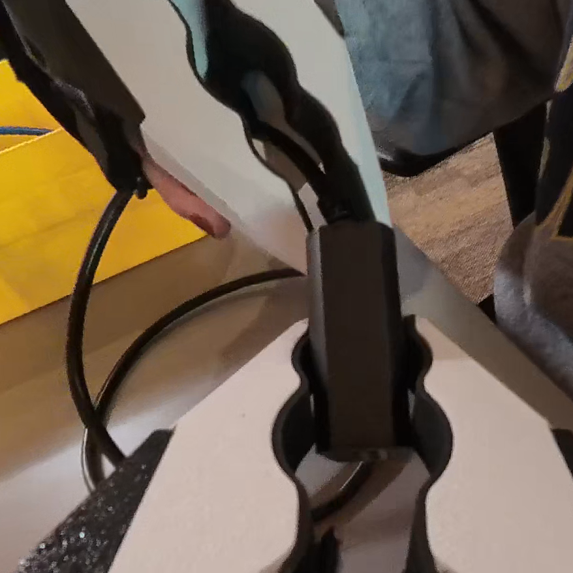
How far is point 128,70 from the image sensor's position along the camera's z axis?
0.160 meters

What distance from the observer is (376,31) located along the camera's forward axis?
30.8 centimetres

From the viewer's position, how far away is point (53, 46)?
16.1cm

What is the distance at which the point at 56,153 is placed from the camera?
0.341 m

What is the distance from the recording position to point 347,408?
105 millimetres

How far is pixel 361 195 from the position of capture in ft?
0.512
